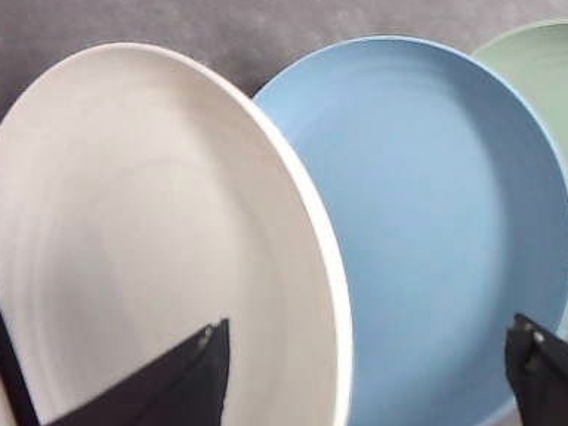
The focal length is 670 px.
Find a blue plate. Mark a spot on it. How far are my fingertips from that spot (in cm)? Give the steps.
Where the fingertips would meet: pixel (370, 339), depth ≈ 13.3 cm
Blue plate: pixel (437, 172), depth ≈ 33.8 cm
Ahead = object depth - fingertip depth = 33.8 - 13.3 = 20.5 cm
Right of the fingertips ≈ 3.3 cm
Down from the fingertips ≈ -4.3 cm
Straight-line distance = √(ahead² + right² + down²) = √(20.5² + 3.3² + (-4.3)²) = 21.2 cm
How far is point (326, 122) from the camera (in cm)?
35.8
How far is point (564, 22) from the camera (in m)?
0.425
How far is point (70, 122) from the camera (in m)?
0.277
